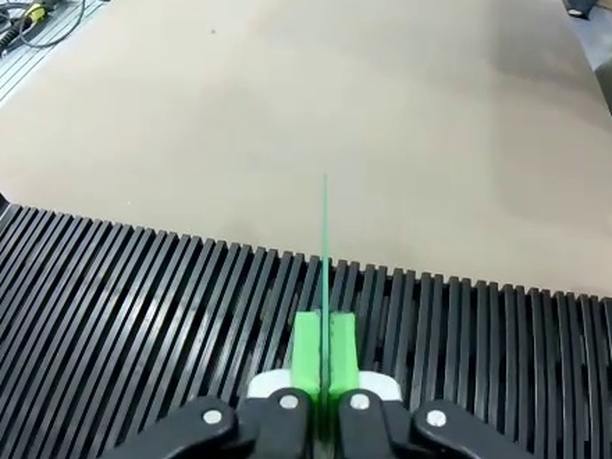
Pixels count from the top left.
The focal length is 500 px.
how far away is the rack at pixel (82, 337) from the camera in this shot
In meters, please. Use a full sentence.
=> The distance from the camera to the rack at pixel (82, 337) is 0.252 meters.
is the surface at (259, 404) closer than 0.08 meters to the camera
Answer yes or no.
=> No.
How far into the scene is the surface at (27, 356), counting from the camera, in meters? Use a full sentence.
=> Along the camera's viewing axis, the surface at (27, 356) is 0.245 meters out.
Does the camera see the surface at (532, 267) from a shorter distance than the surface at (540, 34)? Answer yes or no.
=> Yes.
